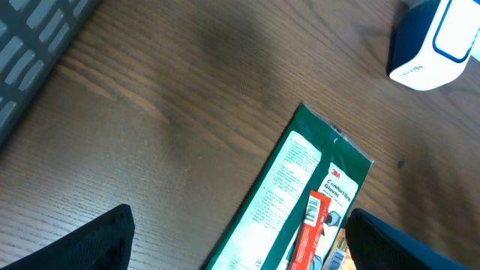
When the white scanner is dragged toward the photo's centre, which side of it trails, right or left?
right

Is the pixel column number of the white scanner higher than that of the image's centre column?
yes

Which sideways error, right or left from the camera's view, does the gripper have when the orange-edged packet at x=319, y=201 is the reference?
left

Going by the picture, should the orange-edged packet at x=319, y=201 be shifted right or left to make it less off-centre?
left

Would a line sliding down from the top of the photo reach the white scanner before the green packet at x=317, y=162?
yes

